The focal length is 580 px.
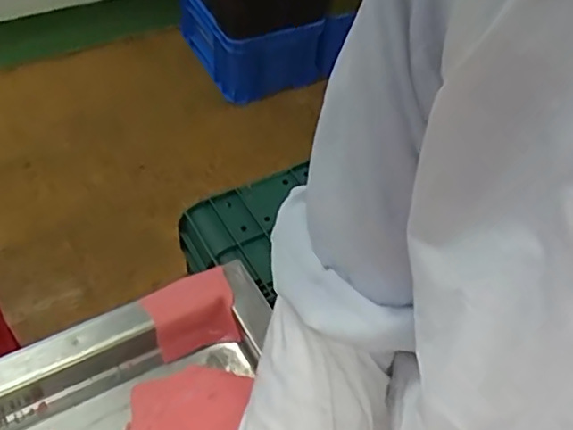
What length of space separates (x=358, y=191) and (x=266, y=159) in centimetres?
173.2

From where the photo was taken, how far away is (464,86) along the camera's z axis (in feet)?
0.676

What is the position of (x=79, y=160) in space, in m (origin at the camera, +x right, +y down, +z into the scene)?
(-0.572, -0.152, 1.618)

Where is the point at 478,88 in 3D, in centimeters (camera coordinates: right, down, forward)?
(6.7, -4.4, 20.3)

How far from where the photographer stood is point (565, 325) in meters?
0.196

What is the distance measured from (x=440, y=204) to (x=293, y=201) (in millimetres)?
155

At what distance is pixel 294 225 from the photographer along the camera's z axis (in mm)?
370

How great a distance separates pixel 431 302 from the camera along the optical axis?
0.853 ft

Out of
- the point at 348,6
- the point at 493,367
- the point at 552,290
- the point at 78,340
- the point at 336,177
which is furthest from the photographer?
the point at 348,6

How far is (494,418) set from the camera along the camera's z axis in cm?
23.7

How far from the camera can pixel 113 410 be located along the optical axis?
54.5 cm

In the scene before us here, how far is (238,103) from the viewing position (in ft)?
6.511

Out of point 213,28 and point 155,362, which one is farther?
point 213,28

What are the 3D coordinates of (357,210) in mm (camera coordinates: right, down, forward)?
(37, -3, 302)

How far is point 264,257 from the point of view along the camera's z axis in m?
0.971

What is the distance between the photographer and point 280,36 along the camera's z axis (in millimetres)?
1913

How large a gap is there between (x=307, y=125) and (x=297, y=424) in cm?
177.1

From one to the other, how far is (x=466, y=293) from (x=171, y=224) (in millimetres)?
1481

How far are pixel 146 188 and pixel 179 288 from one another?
1.222 meters

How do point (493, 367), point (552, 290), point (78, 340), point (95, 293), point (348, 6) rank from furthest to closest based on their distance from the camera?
1. point (348, 6)
2. point (95, 293)
3. point (78, 340)
4. point (493, 367)
5. point (552, 290)

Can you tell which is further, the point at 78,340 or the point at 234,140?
the point at 234,140

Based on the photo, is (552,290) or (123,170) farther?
(123,170)

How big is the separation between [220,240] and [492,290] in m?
0.800
